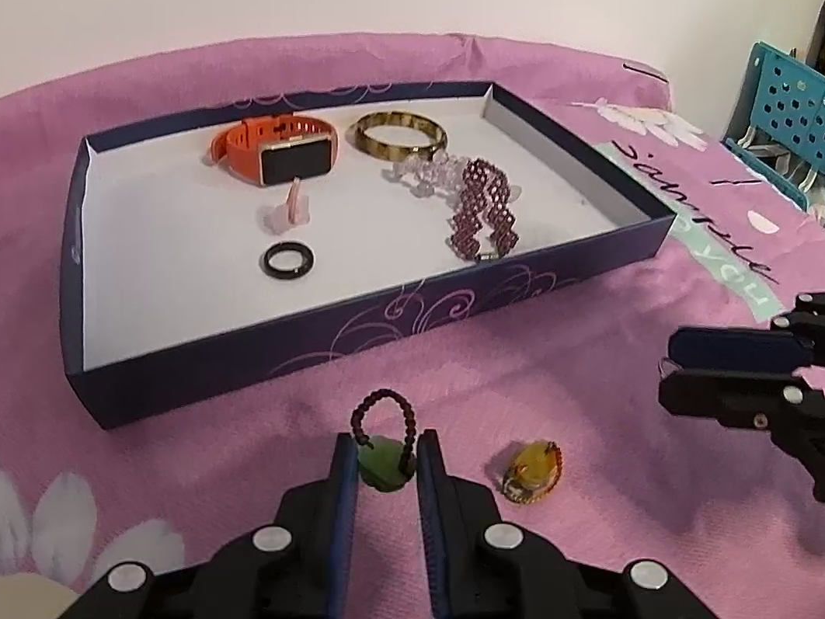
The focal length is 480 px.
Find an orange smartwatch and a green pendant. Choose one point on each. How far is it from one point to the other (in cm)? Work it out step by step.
Orange smartwatch: pixel (278, 147), depth ≈ 23.5 cm
Green pendant: pixel (381, 470), depth ≈ 12.1 cm
Gap in the image plane ≈ 14.2 cm
Depth gap = 23.5 - 12.1 = 11.4 cm
Total distance = sqrt(gap in the image plane^2 + depth gap^2) = sqrt(14.2^2 + 11.4^2) = 18.2 cm
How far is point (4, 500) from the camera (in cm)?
11.8
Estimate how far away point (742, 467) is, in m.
0.158
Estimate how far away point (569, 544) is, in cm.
13.7
